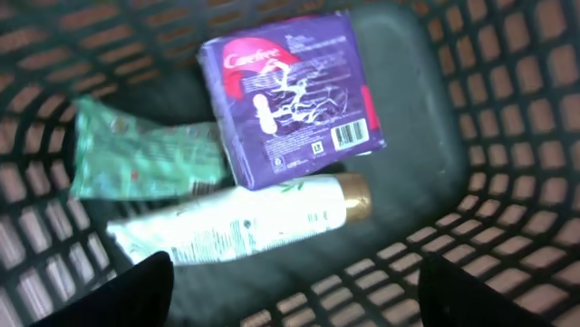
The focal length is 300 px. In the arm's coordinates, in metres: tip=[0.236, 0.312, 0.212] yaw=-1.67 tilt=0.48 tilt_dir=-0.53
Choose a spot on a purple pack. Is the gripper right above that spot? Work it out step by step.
Purple pack: pixel (290, 95)
Going straight down, the gripper lands at: (250, 200)
Offset right in the image ≈ 0.028 m
Offset up in the image ≈ 0.083 m
Image right, in the arm's axes = (cos(yaw), sin(yaw)) = (cos(-1.67), sin(-1.67)) = (-0.099, -0.995)
Image up, in the arm's axes = (-sin(yaw), cos(yaw)) = (0.995, -0.099)
Move = offset right × image right + offset up × image up = 0.028 × (-0.099, -0.995) + 0.083 × (0.995, -0.099) = (0.080, -0.036) m
New position = tip + move = (0.236, 0.312) + (0.080, -0.036) = (0.316, 0.276) m
Length of the move = √(0.080² + (-0.036)²) = 0.088 m
Lined up (within 0.02 m)? 0.088 ≥ 0.02, so no
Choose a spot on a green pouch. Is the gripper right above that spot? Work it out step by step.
Green pouch: pixel (146, 158)
Going straight down, the gripper lands at: (250, 200)
Offset right in the image ≈ -0.083 m
Offset up in the image ≈ 0.034 m
Image right, in the arm's axes = (cos(yaw), sin(yaw)) = (cos(-1.67), sin(-1.67)) = (-0.099, -0.995)
Image up, in the arm's axes = (-sin(yaw), cos(yaw)) = (0.995, -0.099)
Move = offset right × image right + offset up × image up = -0.083 × (-0.099, -0.995) + 0.034 × (0.995, -0.099) = (0.042, 0.079) m
New position = tip + move = (0.236, 0.312) + (0.042, 0.079) = (0.278, 0.391) m
Length of the move = √(0.042² + 0.079²) = 0.089 m
Lined up (within 0.02 m)? 0.089 ≥ 0.02, so no
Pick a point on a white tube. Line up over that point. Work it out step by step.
White tube: pixel (236, 222)
Going straight down, the gripper lands at: (250, 200)
Offset right in the image ≈ -0.011 m
Offset up in the image ≈ -0.018 m
Image right, in the arm's axes = (cos(yaw), sin(yaw)) = (cos(-1.67), sin(-1.67)) = (-0.099, -0.995)
Image up, in the arm's axes = (-sin(yaw), cos(yaw)) = (0.995, -0.099)
Move = offset right × image right + offset up × image up = -0.011 × (-0.099, -0.995) + (-0.018) × (0.995, -0.099) = (-0.017, 0.013) m
New position = tip + move = (0.236, 0.312) + (-0.017, 0.013) = (0.219, 0.325) m
Length of the move = √((-0.017)² + 0.013²) = 0.021 m
Lined up to begin with (within 0.02 m)? 0.021 ≥ 0.02, so no
